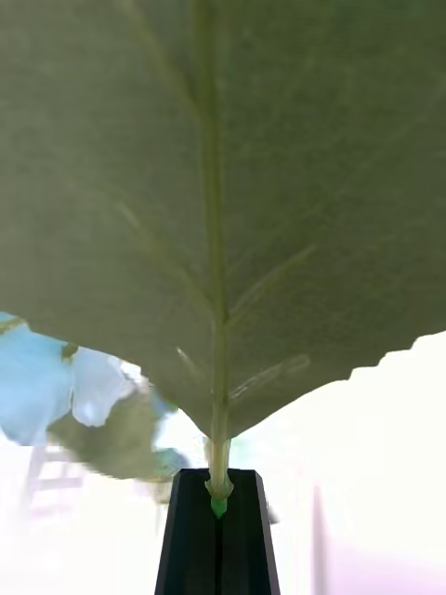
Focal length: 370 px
(1) Estimate the distance between the camera and the surface at (157, 509). [centimeters] Digits only.
Solution: 39.5
(2) Could you work out the distance between the surface at (296, 530) and the surface at (117, 536)? [centimeters] Digits only.
Solution: 19.3
(3) What's the distance from my viewpoint to the surface at (64, 512)? [centimeters] Digits only.
Solution: 38.8
(4) Please estimate how far the surface at (95, 530) lies from the surface at (157, 509). [centimeters] Digits only.
Solution: 7.4
(5) Along the viewing direction, how far away is the surface at (379, 373)? [centimeters] Digits only.
Solution: 42.9
(6) Find the depth of the surface at (95, 530). [centimeters] Digits only.
Solution: 39.8
(7) Estimate the distance between the camera and the surface at (332, 557). [centimeters] Digits only.
Solution: 35.9
